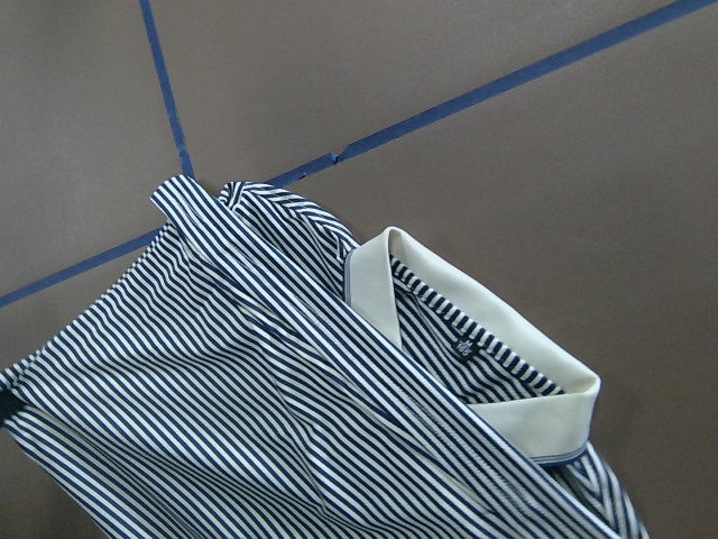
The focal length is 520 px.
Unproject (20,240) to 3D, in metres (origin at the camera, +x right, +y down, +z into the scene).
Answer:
(-0.323, -0.026, 0.492)

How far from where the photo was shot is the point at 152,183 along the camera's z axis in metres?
0.44

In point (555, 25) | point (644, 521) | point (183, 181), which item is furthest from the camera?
point (183, 181)

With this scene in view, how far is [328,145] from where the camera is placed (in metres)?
0.39

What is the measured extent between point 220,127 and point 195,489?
273 mm

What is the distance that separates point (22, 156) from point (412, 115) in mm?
385

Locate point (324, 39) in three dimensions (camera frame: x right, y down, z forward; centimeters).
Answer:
(-2.7, -17.2, 39.1)

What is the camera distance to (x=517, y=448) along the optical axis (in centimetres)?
28.3

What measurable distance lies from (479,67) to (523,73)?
0.03m

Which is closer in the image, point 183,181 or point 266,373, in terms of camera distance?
point 266,373

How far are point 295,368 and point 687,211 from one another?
0.838 feet

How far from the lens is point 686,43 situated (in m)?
0.31

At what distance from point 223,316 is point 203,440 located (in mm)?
87

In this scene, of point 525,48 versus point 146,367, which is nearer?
point 525,48

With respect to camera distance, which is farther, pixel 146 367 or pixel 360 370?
pixel 146 367

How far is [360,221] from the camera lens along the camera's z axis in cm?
37.3

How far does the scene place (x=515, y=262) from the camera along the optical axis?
0.34 m

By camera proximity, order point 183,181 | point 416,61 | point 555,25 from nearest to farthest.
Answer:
point 555,25
point 416,61
point 183,181

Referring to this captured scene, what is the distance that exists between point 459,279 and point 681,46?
7.56 inches

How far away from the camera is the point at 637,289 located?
0.31 m

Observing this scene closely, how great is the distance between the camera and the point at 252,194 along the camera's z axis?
384 mm

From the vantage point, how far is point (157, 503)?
0.37 metres

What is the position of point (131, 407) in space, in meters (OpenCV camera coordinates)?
(-0.167, 0.102, 0.378)
